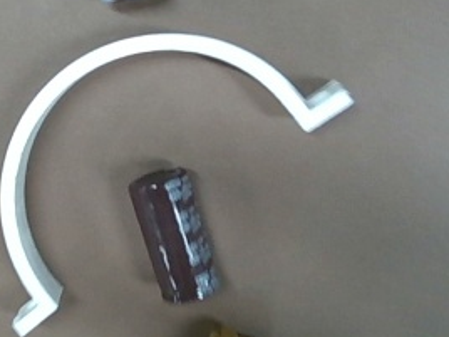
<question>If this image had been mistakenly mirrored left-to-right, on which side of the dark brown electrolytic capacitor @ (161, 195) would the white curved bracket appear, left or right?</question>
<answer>Left</answer>
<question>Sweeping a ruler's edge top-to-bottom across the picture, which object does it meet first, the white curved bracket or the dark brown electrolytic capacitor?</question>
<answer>The white curved bracket</answer>
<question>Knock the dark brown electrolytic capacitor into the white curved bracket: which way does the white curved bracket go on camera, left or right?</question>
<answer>Right</answer>
